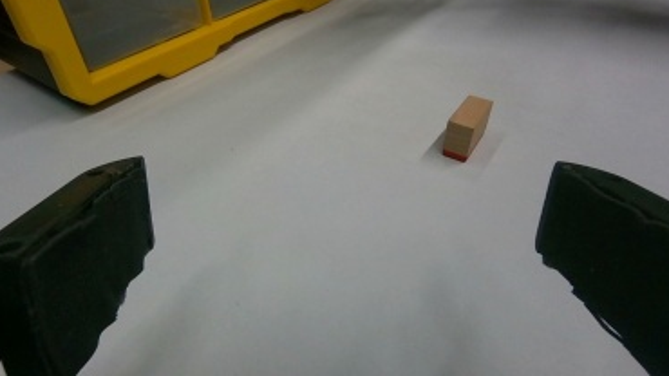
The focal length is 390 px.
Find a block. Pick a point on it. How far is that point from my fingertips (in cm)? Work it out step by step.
Where the fingertips would meet: at (340, 185), depth ~ 11.4 cm
Block: at (469, 127), depth ~ 21.5 cm
Forward = object depth - fingertip depth = 21.5 - 11.4 = 10.1 cm
Right of the fingertips ~ 7.9 cm
Down from the fingertips ~ -2.5 cm
Total distance = sqrt(forward**2 + right**2 + down**2) = sqrt(10.1**2 + 7.9**2 + (-2.5)**2) = 13.1 cm
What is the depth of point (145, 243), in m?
0.09
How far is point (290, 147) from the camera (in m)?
0.25
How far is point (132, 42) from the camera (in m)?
0.30
